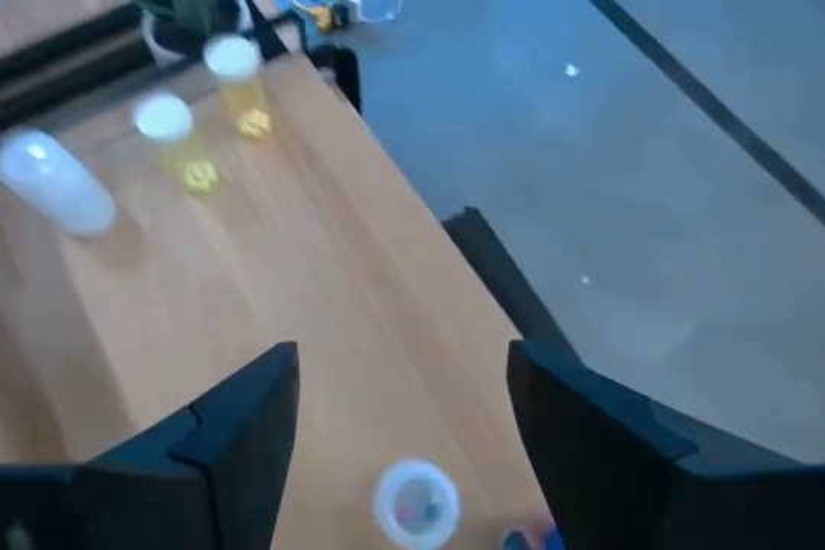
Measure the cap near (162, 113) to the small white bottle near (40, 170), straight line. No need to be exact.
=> ~7 centimetres
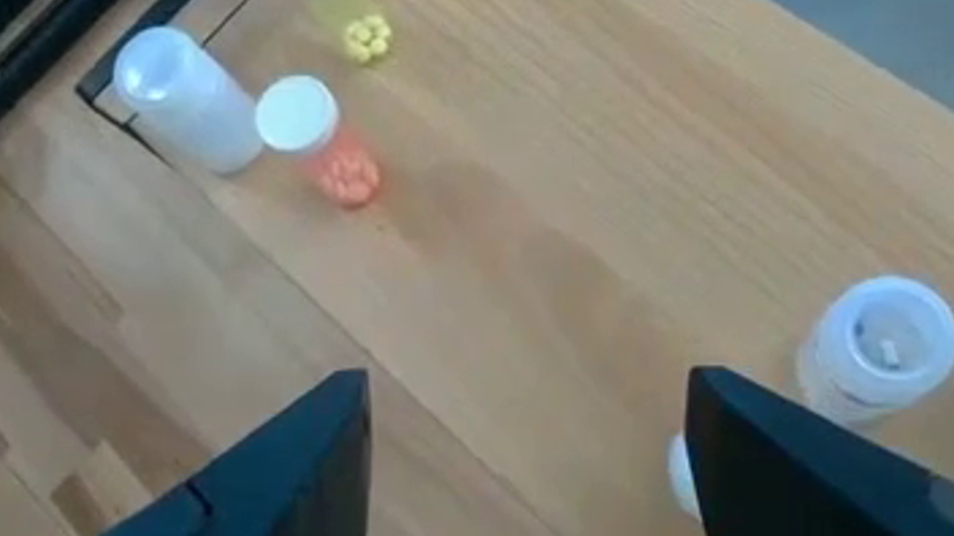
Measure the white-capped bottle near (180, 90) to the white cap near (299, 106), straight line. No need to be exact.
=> ~5 centimetres
